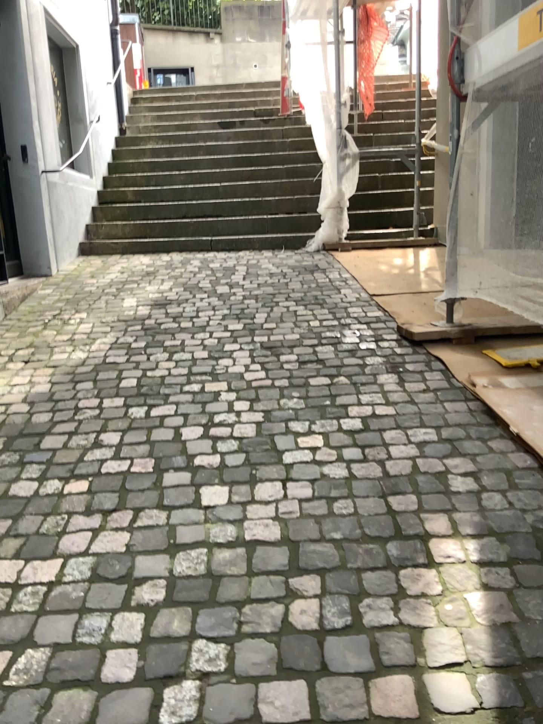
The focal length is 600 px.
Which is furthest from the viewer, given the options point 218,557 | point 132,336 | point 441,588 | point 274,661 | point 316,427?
point 132,336

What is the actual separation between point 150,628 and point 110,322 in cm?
242

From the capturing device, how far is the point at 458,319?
3105mm

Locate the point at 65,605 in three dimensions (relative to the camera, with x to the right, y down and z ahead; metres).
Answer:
(-0.50, 0.61, 1.45)

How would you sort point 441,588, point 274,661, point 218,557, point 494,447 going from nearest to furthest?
1. point 274,661
2. point 441,588
3. point 218,557
4. point 494,447

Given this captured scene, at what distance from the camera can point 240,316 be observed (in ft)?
11.6

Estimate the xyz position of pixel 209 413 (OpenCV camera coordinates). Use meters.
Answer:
(-0.24, 0.23, 2.38)

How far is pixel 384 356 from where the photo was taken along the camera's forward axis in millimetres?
2850

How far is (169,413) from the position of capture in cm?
240

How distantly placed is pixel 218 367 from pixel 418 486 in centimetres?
124

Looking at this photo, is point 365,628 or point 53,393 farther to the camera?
point 53,393

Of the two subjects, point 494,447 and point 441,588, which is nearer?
point 441,588

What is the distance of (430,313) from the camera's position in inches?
131

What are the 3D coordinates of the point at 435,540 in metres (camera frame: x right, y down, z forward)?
(0.44, 0.50, 1.60)

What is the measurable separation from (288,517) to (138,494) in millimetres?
488

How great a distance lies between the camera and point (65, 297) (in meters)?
4.10

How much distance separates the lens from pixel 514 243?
2357mm

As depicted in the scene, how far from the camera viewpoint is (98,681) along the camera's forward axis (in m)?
1.24

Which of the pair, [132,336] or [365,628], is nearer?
[365,628]

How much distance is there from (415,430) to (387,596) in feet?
2.81

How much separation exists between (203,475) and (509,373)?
1.35 m

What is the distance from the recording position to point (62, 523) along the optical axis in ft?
5.76

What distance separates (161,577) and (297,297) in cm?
260
